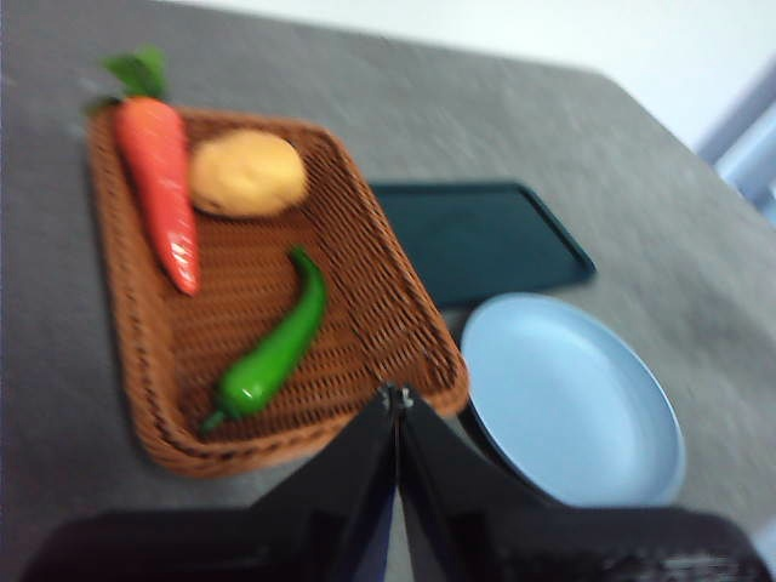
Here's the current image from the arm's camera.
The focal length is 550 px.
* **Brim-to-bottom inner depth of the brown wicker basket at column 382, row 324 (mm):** 55 millimetres
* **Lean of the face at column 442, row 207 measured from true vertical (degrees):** 90 degrees
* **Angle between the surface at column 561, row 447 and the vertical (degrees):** 90 degrees
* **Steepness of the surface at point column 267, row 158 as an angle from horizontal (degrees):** 21 degrees
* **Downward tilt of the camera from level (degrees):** 43 degrees
